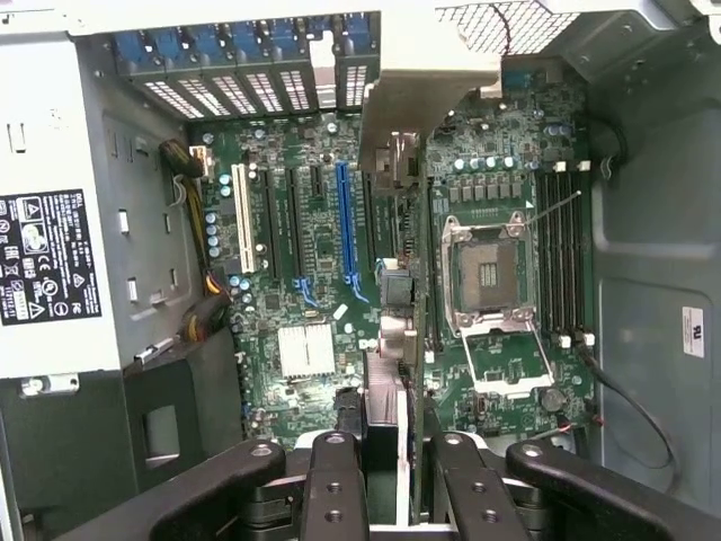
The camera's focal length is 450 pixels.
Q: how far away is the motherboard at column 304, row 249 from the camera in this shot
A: Roughly 368 millimeters from the viewpoint.
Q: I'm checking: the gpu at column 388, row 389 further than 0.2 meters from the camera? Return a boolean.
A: False
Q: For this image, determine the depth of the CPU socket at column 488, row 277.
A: 374 millimeters, roughly.
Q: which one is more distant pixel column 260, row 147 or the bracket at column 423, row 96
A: Probably pixel column 260, row 147.
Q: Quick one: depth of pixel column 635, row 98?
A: Maybe 305 millimeters.
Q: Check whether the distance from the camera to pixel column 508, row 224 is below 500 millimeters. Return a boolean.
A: True
